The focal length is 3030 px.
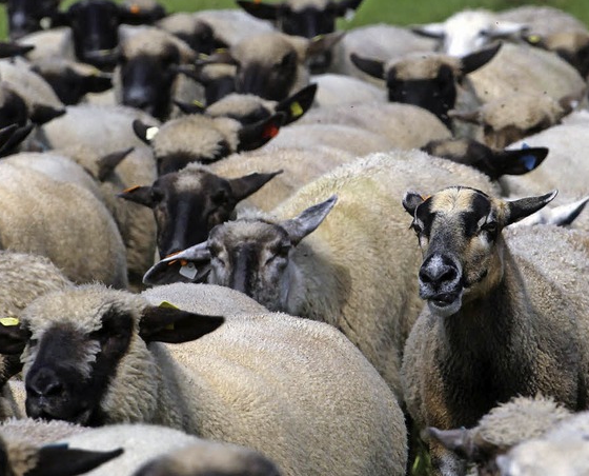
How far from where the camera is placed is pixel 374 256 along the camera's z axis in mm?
14726

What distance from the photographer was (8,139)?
15714mm

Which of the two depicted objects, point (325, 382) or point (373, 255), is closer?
point (325, 382)

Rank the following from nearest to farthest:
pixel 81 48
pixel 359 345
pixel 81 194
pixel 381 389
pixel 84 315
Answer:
pixel 84 315 < pixel 381 389 < pixel 359 345 < pixel 81 194 < pixel 81 48

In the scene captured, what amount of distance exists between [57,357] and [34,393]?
0.14m

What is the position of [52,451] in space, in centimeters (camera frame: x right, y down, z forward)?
(-60, 53, 754)

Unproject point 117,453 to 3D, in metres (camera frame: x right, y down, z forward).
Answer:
(-0.44, 0.53, 7.51)

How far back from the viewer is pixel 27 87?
77.3 feet

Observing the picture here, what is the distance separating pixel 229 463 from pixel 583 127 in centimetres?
1429

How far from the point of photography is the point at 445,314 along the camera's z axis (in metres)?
11.4

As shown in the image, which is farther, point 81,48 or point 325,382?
point 81,48

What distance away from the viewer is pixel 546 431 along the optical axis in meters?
8.26

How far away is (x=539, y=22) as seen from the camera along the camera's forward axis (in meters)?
35.1

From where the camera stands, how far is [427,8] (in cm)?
4630

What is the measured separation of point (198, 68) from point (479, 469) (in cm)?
1775

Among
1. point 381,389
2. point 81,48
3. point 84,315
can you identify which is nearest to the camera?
point 84,315

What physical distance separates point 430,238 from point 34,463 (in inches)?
170

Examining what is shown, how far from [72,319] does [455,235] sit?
7.73 feet

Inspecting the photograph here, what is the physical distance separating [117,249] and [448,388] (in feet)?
17.5

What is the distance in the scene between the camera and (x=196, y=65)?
2621 centimetres

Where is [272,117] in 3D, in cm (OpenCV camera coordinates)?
(-14, -76, 1907)

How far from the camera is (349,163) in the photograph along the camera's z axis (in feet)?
52.3
